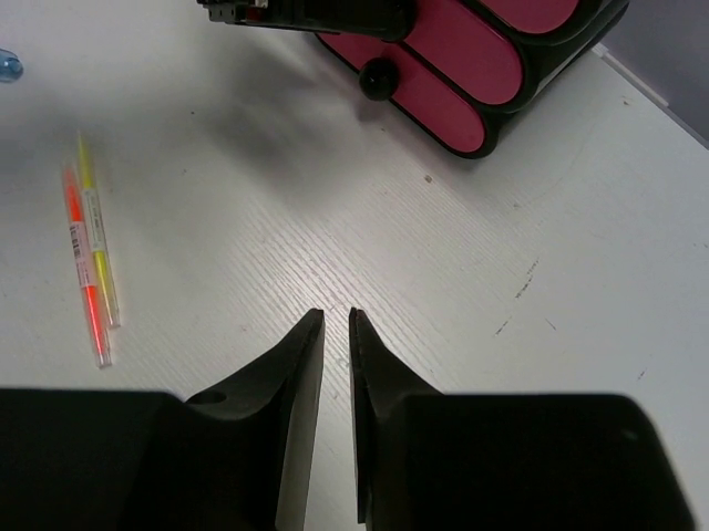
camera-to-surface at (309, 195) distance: 33 centimetres.
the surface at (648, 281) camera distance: 34 centimetres.
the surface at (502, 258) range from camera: 33 centimetres.
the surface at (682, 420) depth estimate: 31 centimetres.
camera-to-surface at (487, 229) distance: 34 centimetres.
